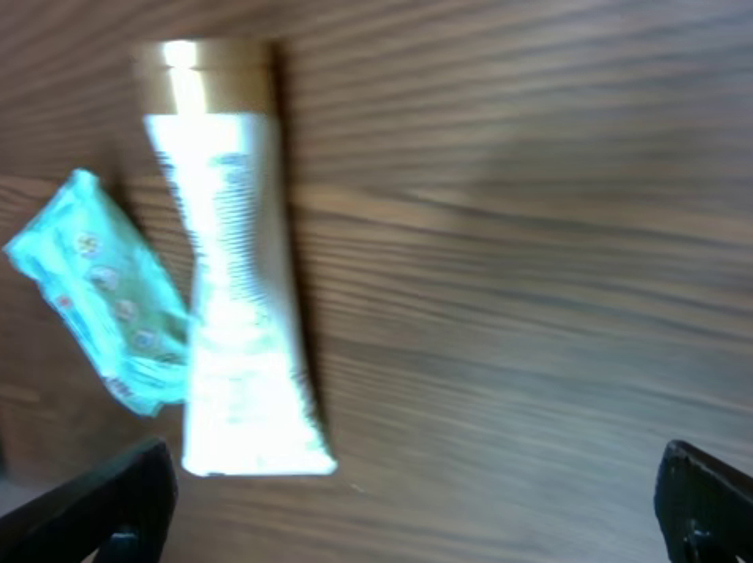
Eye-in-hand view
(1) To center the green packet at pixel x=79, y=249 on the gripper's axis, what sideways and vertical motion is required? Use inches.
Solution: Move the gripper 6.6 in to the left and 0.8 in down.
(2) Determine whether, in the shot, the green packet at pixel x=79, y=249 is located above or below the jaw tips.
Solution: In the shot, the green packet at pixel x=79, y=249 is above the jaw tips.
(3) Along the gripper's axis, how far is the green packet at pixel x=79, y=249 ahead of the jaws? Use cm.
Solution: Around 16.5 cm forward.
